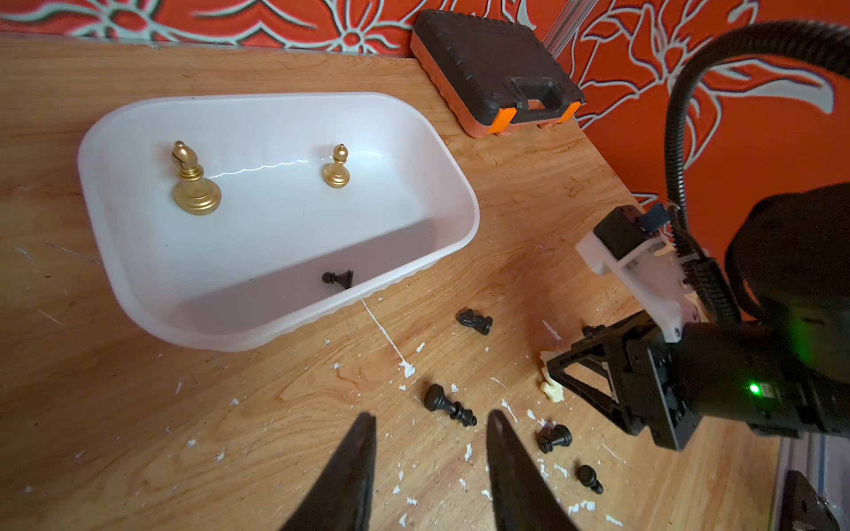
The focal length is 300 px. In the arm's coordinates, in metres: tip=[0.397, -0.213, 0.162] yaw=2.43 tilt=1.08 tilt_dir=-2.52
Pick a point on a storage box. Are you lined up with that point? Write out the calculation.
Storage box: pixel (275, 98)
Where the gripper would land if it went straight down: (349, 442)
Gap right in the image ≈ -0.098 m
Gap up in the image ≈ 0.210 m
Image right, in the arm's axes = (cos(yaw), sin(yaw)) = (cos(2.43), sin(2.43)) = (-0.757, 0.653)
Image up, in the arm's axes = (-sin(yaw), cos(yaw)) = (-0.653, -0.757)
Move = gap right × image right + gap up × image up = -0.098 × (-0.757, 0.653) + 0.210 × (-0.653, -0.757) = (-0.063, -0.223) m
Target = tip + move = (0.397, -0.213) + (-0.063, -0.223) = (0.334, -0.436) m
Distance to move = √((-0.063)² + (-0.223)²) = 0.232 m
Lined up (within 0.02 m)? 0.232 ≥ 0.02, so no
